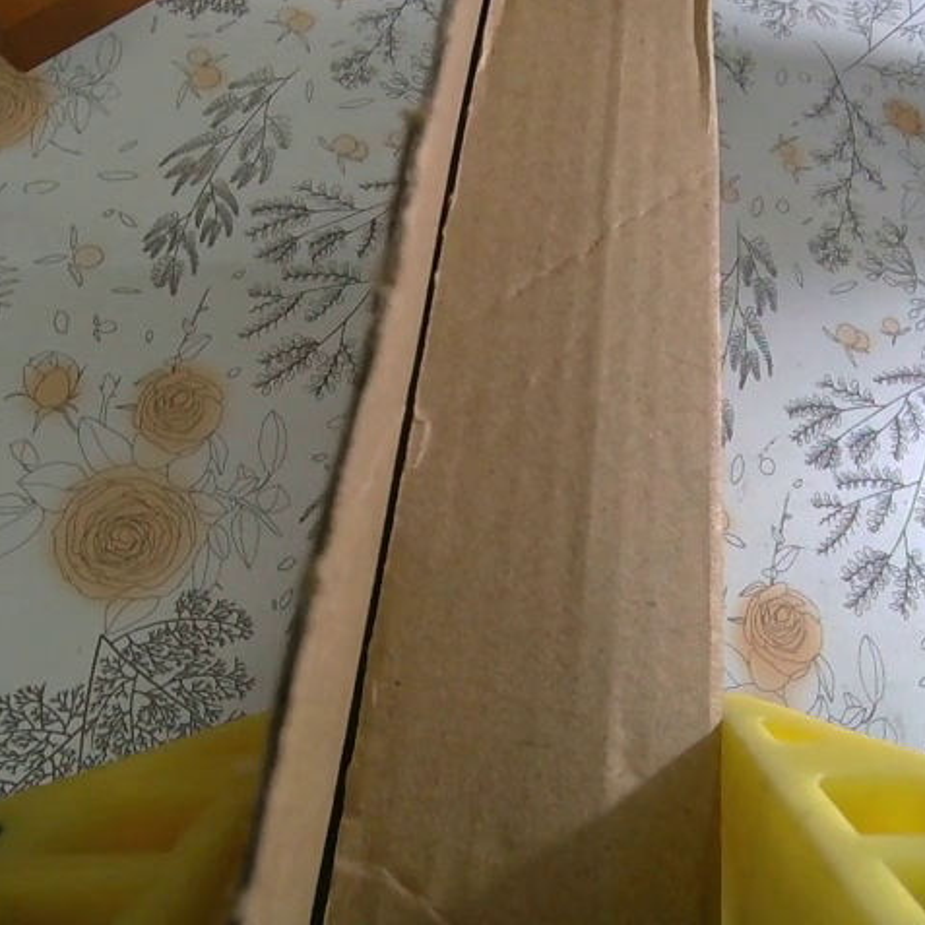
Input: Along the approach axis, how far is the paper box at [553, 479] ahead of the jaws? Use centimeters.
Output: 1.3
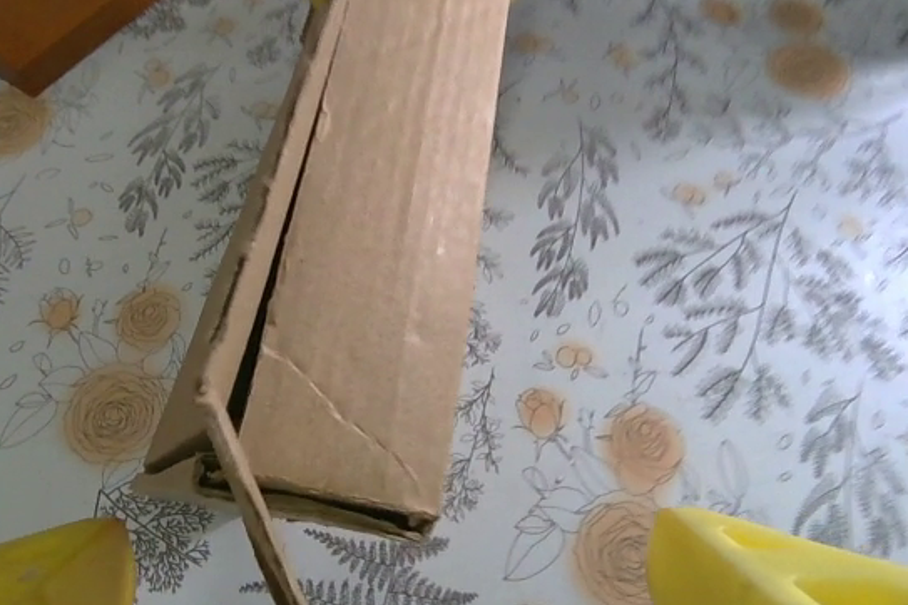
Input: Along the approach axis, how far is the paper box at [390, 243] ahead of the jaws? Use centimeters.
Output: 3.9
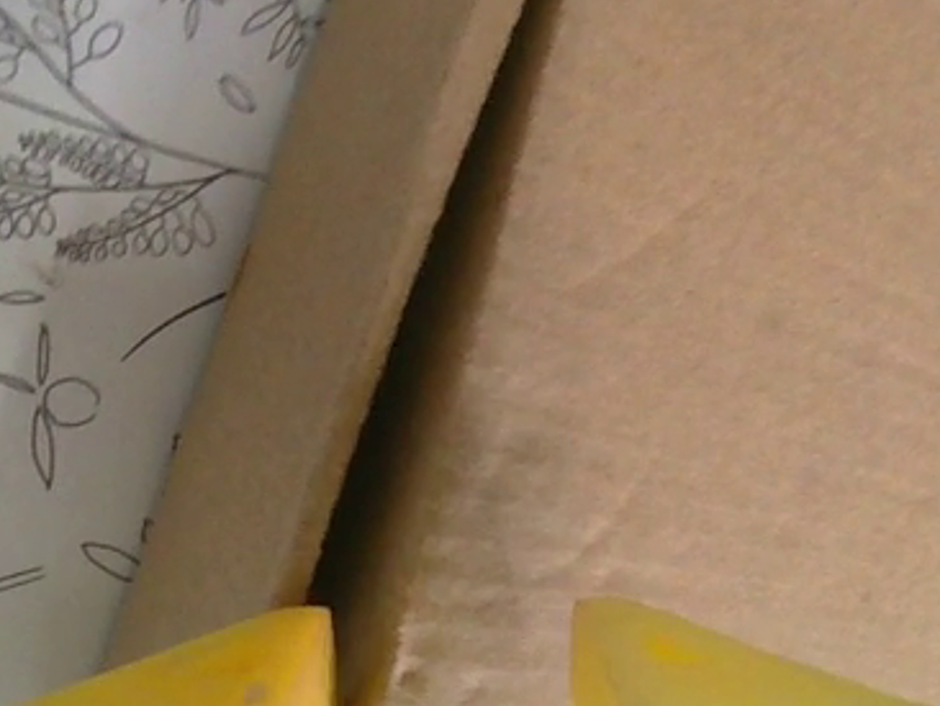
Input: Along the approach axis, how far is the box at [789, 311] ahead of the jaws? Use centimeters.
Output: 3.5
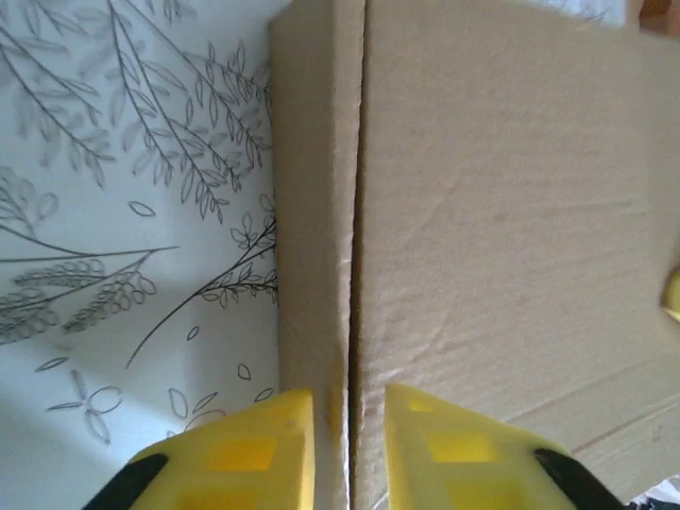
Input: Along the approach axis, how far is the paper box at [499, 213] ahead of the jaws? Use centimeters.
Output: 5.2
